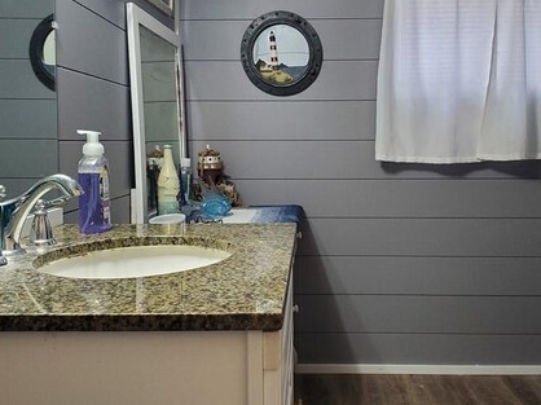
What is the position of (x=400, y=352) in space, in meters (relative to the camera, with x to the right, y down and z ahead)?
(0.66, 0.76, 2.50)

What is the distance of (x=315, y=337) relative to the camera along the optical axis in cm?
253

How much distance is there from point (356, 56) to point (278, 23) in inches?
16.1

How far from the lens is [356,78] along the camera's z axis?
7.80 ft

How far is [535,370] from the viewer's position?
7.99 feet

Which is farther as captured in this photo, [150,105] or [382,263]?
[382,263]

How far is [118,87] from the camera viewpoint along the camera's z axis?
1.75 metres

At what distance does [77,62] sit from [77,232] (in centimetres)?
49

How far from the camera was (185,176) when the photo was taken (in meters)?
2.24

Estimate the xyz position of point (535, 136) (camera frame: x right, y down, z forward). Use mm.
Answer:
(1283, -319, 2275)

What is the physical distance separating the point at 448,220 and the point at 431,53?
0.83 metres

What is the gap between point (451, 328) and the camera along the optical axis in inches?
97.2

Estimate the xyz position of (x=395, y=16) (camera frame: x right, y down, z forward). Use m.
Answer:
(0.60, -0.89, 2.27)

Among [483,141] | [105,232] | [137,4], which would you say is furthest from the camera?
[483,141]

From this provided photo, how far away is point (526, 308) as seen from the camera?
2.42 m

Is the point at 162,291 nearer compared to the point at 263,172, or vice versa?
the point at 162,291

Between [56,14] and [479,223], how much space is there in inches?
79.6

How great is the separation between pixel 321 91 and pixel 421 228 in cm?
85

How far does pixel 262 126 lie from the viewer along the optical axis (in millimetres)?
2440

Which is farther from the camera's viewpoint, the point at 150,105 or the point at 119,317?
the point at 150,105

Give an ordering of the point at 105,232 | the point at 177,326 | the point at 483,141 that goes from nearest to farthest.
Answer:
the point at 177,326
the point at 105,232
the point at 483,141

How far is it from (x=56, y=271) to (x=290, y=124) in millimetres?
1517

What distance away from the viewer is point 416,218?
7.96 feet
